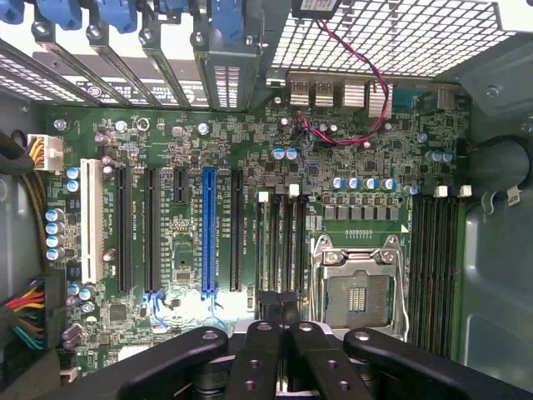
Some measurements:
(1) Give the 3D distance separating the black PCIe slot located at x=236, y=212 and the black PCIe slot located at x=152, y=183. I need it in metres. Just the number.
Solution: 0.063
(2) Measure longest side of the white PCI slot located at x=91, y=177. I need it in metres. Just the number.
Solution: 0.084
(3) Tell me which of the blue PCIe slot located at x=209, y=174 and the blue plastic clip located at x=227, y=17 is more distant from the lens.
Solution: blue PCIe slot
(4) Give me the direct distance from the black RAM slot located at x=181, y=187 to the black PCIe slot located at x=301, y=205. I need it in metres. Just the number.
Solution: 0.089
